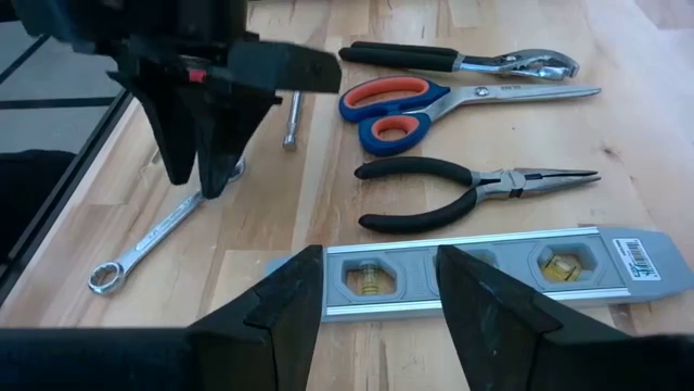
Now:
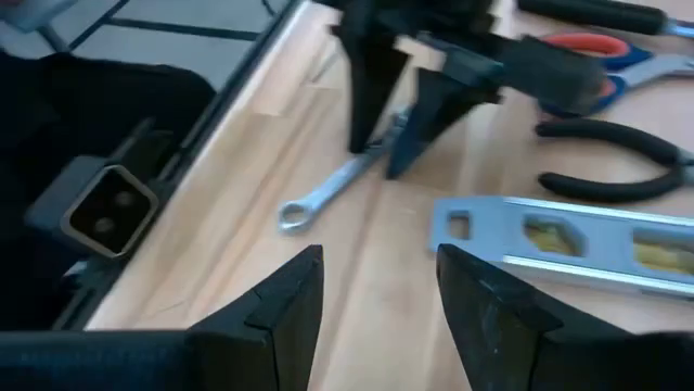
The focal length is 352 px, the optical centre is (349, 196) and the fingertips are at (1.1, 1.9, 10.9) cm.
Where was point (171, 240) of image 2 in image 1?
out of view
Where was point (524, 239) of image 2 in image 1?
[343, 287]
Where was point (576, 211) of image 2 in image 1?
[388, 248]
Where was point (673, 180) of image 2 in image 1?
[471, 200]
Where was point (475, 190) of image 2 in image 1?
[307, 246]
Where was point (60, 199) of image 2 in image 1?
out of view
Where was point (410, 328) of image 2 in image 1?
out of view
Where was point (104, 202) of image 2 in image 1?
out of view
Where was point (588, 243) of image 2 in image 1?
[400, 278]
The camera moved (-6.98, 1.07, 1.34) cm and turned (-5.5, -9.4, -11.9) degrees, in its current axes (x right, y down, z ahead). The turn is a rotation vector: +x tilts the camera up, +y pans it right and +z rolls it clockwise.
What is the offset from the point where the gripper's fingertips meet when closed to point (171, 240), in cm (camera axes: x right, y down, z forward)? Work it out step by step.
Same point in image 1: out of view, so can't triangulate
Estimated depth: about 22.1 cm
Right of the camera = (x - centre x) * depth / focal length = (171 - 349) * 22.1 / 352 = -11.2 cm
Down from the camera = (y - centre y) * depth / focal length = (240 - 196) * 22.1 / 352 = 2.8 cm
From the fingertips = (right, down, depth) - fingertips = (-11.2, 2.8, 22.1) - (1.1, 1.9, 10.9) = (-12.3, 0.9, 11.2) cm
Would the fingertips close on that exact spot? no
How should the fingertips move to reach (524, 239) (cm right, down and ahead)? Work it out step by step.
Same point in image 1: (343, 287)
Lens distortion: small
With the camera's turn undone = (343, 287) rotated by (5.5, 9.4, 11.9) degrees = (385, 255)
Shift in x = 385 - 524 = -139 px
Pixels from centre = 385 - 349 = 36 px
Depth = (focal length * move right - pixels from centre * move ahead) / shift = (352 * (-6.98) - 36 * 1.34) / (-139) = (-2456.96 - 48.24) / (-139) = -2505.2 / (-139) = 18.0 cm
Right of the camera = (x - centre x) * depth / focal length = (524 - 349) * 18.0 / 352 = 8.9 cm
Down from the camera = (y - centre y) * depth / focal length = (239 - 196) * 18.0 / 352 = 2.2 cm
From the fingertips = (right, down, depth) - fingertips = (8.9, 2.2, 18.0) - (1.1, 1.9, 10.9) = (7.8, 0.3, 7.1) cm
Would the fingertips close on that exact spot? no
